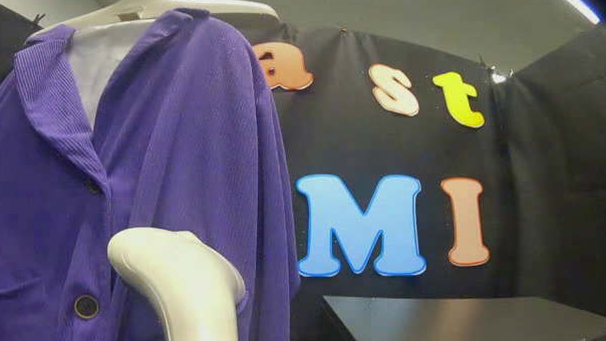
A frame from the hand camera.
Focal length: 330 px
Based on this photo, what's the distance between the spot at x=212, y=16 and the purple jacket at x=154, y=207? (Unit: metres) That's roughly 0.325 m.
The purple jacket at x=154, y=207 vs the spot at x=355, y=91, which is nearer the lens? The purple jacket at x=154, y=207 is closest.
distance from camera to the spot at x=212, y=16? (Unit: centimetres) Somewhere near 40.3 cm.
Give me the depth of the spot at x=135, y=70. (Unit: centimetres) The spot at x=135, y=70 sits about 30.2 cm away.
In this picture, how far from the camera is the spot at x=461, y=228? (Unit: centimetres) Roughly 91.2 cm from the viewpoint.
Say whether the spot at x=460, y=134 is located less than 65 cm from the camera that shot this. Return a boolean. False
